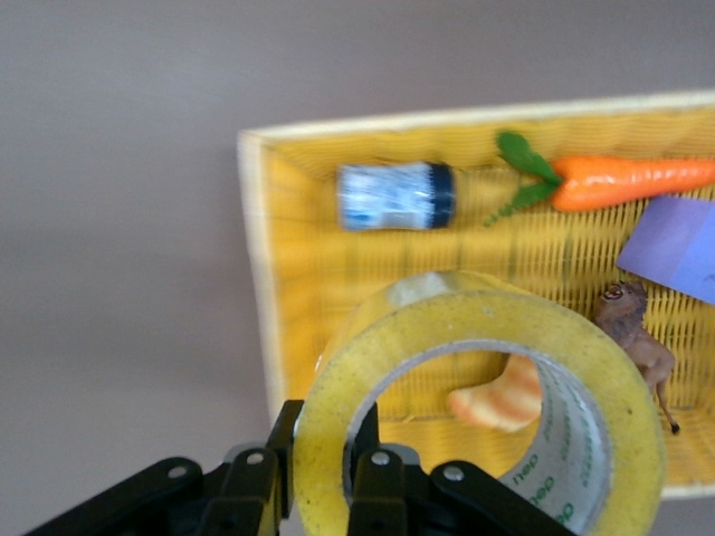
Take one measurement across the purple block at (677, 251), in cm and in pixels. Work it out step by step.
Physical size ≈ 6.3 cm
Endpoints: (664, 285), (698, 200)
Size in the image = √((698 − 664)² + (285 − 200)²) = 92 px
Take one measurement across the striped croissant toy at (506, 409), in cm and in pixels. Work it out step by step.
Physical size ≈ 4.4 cm
Endpoints: (489, 382), (519, 429)
Size in the image = √((519 − 489)² + (429 − 382)²) = 56 px
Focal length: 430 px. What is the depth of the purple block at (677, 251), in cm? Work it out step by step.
Depth = focal length × physical size ÷ size in the image = 430 × 6.3 ÷ 92 = 29.4 cm
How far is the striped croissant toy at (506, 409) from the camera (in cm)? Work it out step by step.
Depth = focal length × physical size ÷ size in the image = 430 × 4.4 ÷ 56 = 33.8 cm
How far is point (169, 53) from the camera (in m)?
0.333
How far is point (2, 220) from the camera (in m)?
0.363
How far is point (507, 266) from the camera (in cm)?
35.8
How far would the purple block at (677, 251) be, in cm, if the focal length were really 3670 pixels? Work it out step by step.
Depth = focal length × physical size ÷ size in the image = 3670 × 6.3 ÷ 92 = 251.3 cm
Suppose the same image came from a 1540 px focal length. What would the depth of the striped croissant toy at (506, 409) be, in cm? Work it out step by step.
Depth = focal length × physical size ÷ size in the image = 1540 × 4.4 ÷ 56 = 121.0 cm
